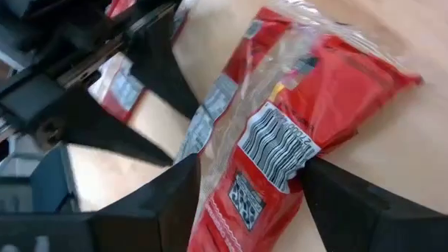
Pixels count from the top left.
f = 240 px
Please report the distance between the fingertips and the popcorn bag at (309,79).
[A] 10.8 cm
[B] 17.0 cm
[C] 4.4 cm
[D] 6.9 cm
[C]
